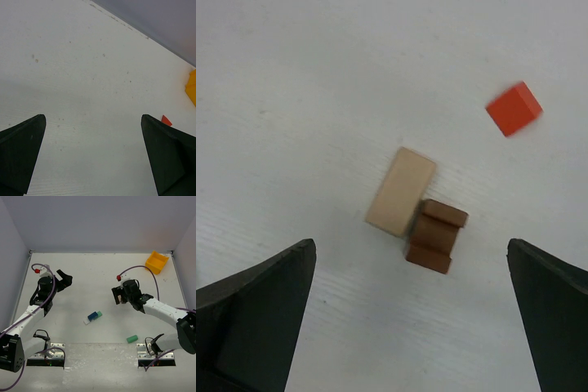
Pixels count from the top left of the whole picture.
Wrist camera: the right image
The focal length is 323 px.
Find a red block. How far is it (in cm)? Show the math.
Pixel: (513, 107)
Endpoints: (495, 123), (533, 96)
Size in pixels = sqrt((533 - 495)^2 + (123 - 96)^2) = 47 px
True size: about 3.3 cm
Distance = focal length * true size / size in pixels = 323 * 3.3 / 47 = 22.7 cm
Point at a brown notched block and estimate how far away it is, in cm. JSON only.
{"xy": [436, 236], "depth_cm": 21.8}
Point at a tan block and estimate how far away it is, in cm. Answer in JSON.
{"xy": [401, 190], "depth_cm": 22.2}
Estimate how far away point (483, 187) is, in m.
0.242
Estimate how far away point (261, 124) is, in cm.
22.6
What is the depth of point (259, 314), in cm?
9.5
